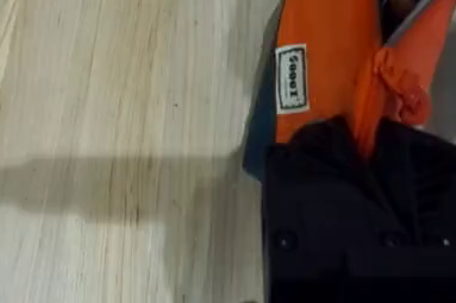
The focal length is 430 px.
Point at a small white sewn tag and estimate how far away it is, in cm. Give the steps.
Position in the image: (291, 54)
Opposite edges: (291, 45), (293, 112)
Span in pixels = sqrt((293 - 291)**2 + (112 - 45)**2) = 67 px
True span ~ 3.3 cm
Depth = focal length * true span / span in pixels = 430 * 3.3 / 67 = 21.2 cm
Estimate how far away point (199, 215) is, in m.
0.24
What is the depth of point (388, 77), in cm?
18.3
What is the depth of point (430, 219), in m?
0.14
